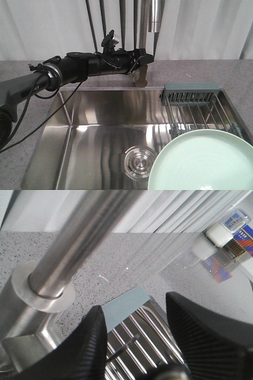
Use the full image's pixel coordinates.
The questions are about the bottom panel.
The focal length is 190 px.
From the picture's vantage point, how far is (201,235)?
1427 mm

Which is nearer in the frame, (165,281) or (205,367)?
(205,367)

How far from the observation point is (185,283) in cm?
59.3

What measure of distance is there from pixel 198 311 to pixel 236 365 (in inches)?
1.29

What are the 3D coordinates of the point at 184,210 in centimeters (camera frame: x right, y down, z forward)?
(22.7, -24.1, 71.8)

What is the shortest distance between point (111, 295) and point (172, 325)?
0.216 m

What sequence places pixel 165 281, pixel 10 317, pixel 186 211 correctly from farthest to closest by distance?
pixel 186 211
pixel 165 281
pixel 10 317

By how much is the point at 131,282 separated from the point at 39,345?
275 millimetres

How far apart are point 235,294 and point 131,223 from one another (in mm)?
644

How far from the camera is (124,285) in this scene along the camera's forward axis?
1.227 ft

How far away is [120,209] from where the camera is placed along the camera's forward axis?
0.098m

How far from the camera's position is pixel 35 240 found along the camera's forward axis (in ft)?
0.912

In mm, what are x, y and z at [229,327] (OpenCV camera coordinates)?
(41, 20, 74)

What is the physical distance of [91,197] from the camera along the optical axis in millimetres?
98

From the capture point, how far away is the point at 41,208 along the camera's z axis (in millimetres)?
249

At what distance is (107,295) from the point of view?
319 mm

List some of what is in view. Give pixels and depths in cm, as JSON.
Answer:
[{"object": "faucet pipe", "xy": [79, 242], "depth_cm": 10.8}, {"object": "small bottle", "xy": [227, 225], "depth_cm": 146.4}]

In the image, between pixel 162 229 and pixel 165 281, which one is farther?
pixel 162 229
